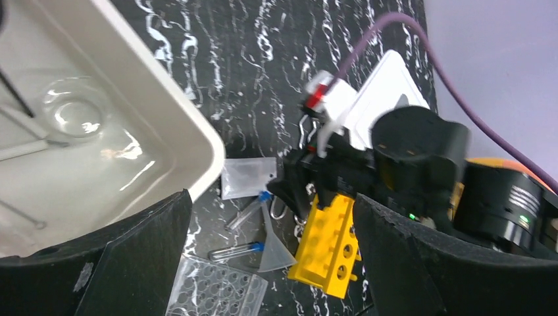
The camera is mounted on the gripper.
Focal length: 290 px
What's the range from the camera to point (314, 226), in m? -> 0.492m
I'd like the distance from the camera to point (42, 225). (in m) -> 0.300m
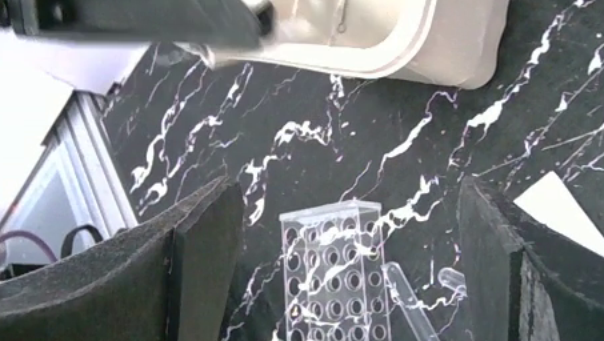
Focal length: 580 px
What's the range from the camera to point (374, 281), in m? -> 0.440m
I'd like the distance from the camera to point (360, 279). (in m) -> 0.450m
